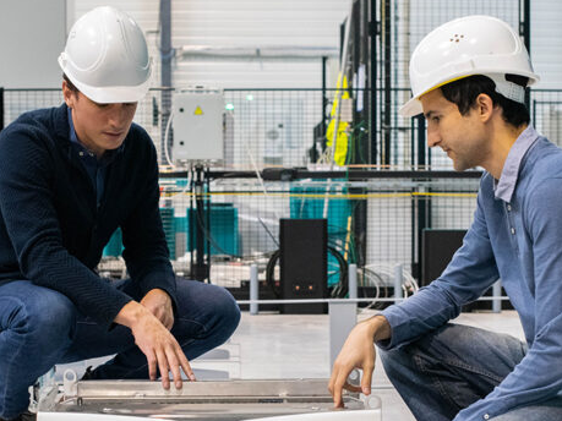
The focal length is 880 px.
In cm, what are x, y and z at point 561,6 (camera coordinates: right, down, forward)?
(373, -271, 1182)

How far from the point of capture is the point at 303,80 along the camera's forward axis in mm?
11935

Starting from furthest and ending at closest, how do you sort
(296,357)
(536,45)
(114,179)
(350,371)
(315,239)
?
(536,45), (315,239), (296,357), (114,179), (350,371)

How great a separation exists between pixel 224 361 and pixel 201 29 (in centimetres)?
876

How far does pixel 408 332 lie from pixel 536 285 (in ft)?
1.48

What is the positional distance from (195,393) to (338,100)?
593 cm

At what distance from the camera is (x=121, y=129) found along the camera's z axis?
2.14 meters

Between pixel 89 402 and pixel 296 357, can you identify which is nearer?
pixel 89 402

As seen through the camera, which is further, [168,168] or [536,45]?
[536,45]

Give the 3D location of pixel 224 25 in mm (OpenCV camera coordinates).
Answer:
(-750, -2469, 11849)

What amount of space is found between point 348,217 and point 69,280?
6095 mm

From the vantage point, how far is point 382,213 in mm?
9686

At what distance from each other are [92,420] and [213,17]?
10.6 m

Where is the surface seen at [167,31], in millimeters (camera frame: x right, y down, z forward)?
(-1503, -2366, 11747)

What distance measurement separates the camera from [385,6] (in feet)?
27.1

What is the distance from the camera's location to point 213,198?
390 inches

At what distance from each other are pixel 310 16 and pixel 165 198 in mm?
5177

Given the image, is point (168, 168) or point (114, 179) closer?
point (114, 179)

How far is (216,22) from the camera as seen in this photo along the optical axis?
11835 millimetres

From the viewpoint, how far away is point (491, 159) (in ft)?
5.98

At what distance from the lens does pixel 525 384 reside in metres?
1.61

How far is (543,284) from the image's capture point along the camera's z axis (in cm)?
163

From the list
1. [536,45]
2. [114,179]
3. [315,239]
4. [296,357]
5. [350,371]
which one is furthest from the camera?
[536,45]
